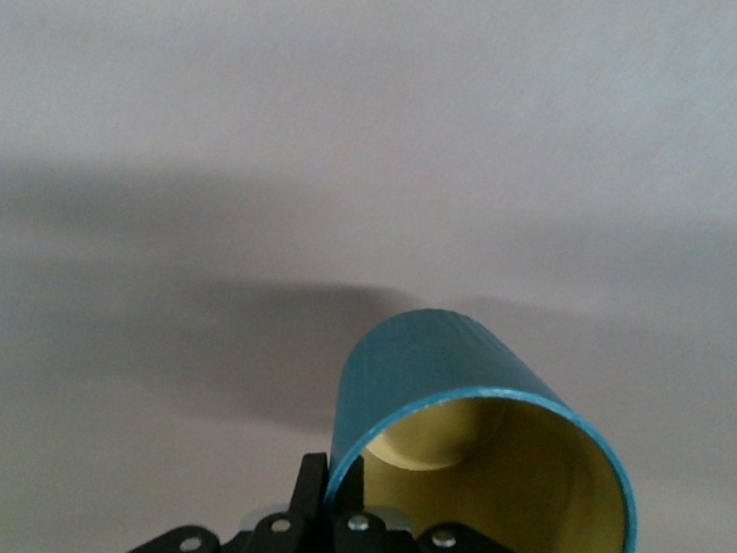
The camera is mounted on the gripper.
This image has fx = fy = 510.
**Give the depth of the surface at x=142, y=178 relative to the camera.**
Approximately 26.1 cm.

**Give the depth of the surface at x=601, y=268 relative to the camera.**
Approximately 26.9 cm.

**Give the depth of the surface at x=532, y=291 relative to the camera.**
Approximately 27.4 cm.

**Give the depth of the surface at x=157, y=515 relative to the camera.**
Approximately 31.8 cm.

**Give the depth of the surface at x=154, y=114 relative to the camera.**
Approximately 25.2 cm.

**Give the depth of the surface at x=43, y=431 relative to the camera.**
Approximately 30.5 cm.

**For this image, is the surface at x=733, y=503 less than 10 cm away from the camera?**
No.

